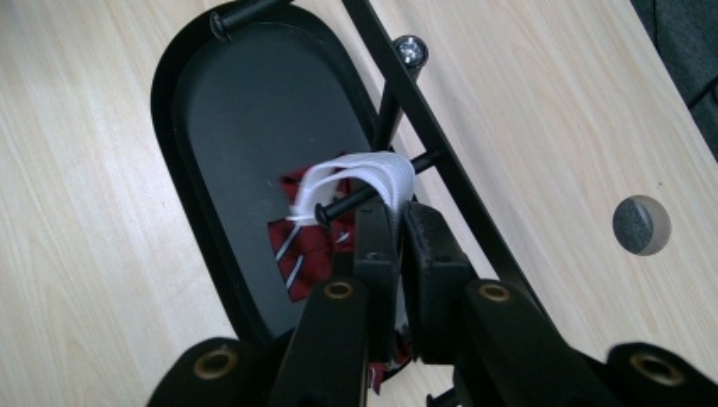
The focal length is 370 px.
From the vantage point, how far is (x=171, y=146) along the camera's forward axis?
28.9 centimetres

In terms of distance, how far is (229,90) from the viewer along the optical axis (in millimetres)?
297

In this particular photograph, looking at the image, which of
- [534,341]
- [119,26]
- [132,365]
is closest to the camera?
[534,341]

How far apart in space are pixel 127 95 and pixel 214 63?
0.076m

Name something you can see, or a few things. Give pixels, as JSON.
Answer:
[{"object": "rack peg", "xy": [361, 199]}, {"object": "white strap", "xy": [373, 180]}]

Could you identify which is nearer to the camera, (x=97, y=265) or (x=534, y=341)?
(x=534, y=341)

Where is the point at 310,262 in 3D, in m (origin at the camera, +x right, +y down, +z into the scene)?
(-0.036, 0.045, 0.281)

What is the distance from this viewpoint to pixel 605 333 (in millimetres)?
289

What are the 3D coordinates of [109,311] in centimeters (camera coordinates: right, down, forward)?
(-19.1, 8.3, 28.0)

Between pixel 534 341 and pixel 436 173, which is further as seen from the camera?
pixel 436 173

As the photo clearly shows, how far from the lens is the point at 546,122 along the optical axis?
0.304 meters

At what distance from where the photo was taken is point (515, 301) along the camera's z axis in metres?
0.066

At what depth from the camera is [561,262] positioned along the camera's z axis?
0.294m

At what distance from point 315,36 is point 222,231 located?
0.173m

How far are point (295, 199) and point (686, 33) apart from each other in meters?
1.354

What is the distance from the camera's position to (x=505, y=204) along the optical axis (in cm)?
29.7

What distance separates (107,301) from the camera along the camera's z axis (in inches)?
11.07

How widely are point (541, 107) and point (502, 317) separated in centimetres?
29.2
